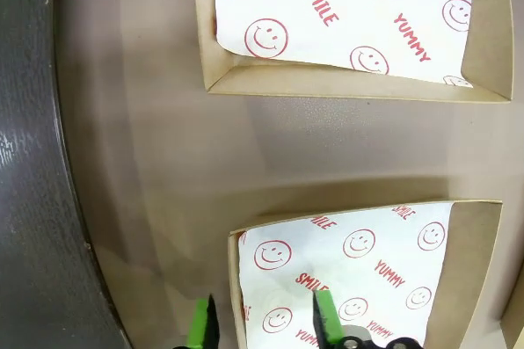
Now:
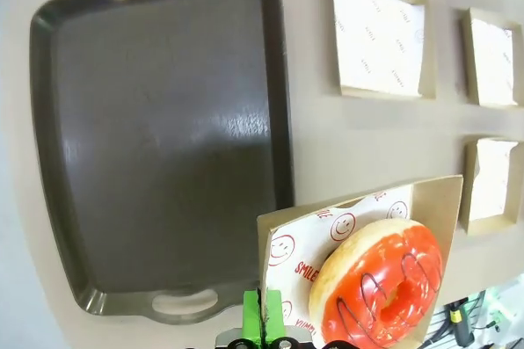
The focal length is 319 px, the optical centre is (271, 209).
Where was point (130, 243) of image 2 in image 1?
out of view
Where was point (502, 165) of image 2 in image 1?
out of view
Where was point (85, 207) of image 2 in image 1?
out of view
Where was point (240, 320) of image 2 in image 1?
out of view
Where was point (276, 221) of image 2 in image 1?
moved
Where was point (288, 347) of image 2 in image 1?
on the gripper
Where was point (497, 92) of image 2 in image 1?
out of view
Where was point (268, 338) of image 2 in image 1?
on the gripper
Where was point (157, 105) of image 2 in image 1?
out of view
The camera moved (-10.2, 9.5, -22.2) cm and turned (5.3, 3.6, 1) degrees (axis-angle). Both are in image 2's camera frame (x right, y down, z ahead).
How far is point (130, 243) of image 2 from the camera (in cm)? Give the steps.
Match in image 1: out of view, so can't triangulate
Depth by eye ~ 35.6 cm
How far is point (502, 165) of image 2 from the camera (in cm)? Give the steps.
Match in image 1: out of view, so can't triangulate
Depth by eye ~ 43.1 cm
